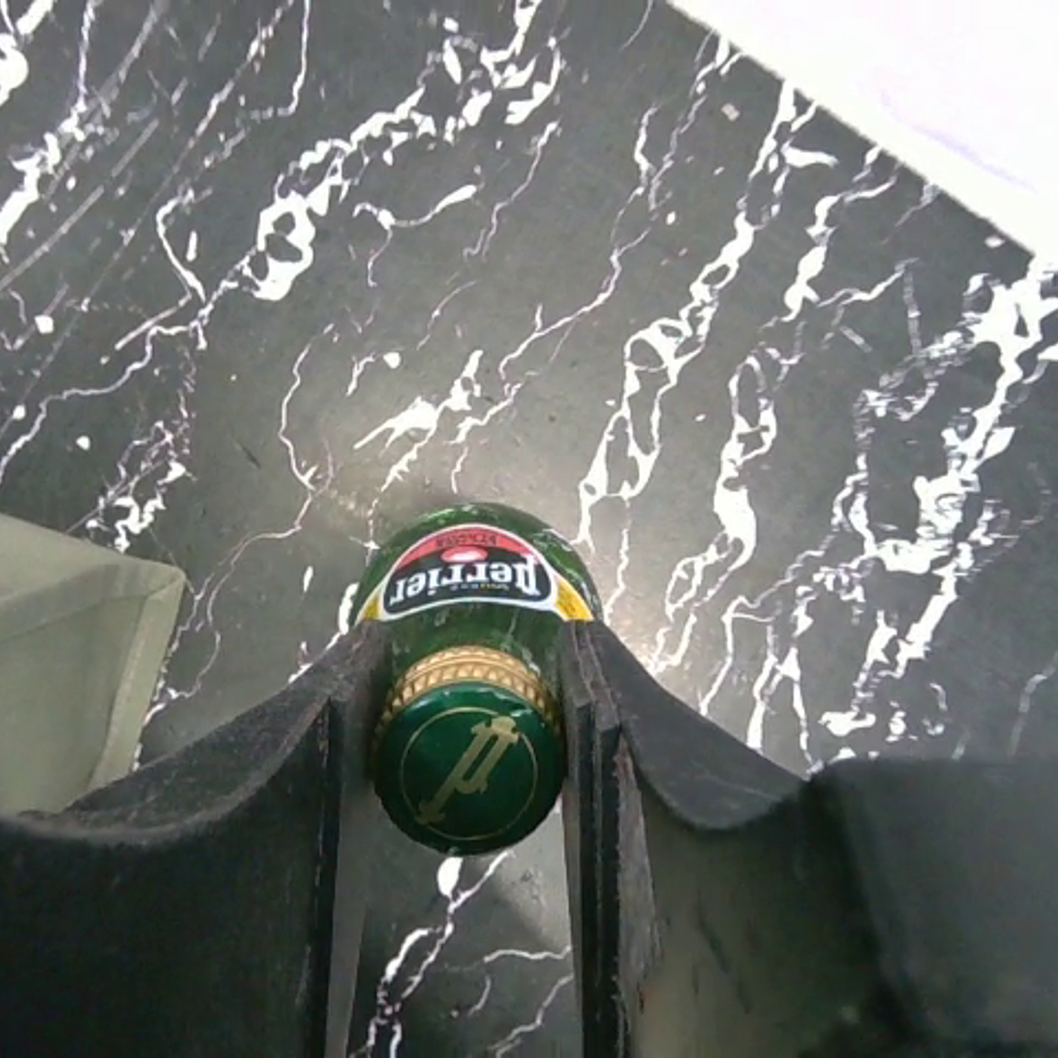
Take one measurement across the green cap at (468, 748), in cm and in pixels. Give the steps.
Real span ≈ 3.3 cm
Opposite edges: (468, 646), (468, 854)
Span in pixels = 854 - 646 = 208 px
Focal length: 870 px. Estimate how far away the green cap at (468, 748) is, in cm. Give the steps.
Distance = focal length × real span / span in pixels = 870 × 3.3 / 208 = 13.8 cm
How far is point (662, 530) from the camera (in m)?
0.368
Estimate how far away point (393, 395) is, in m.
0.355
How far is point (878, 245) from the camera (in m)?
0.379
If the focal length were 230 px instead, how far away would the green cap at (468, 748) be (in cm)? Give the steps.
Distance = focal length × real span / span in pixels = 230 × 3.3 / 208 = 3.6 cm
